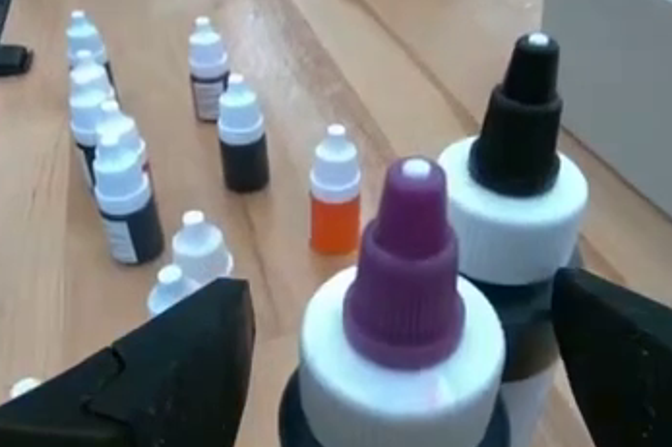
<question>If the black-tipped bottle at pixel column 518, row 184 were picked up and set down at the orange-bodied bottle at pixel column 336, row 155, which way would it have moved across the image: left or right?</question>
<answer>left</answer>
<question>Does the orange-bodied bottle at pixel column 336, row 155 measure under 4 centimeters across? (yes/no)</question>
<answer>yes</answer>
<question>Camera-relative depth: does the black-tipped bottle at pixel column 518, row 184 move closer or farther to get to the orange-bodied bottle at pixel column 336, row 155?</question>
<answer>farther</answer>
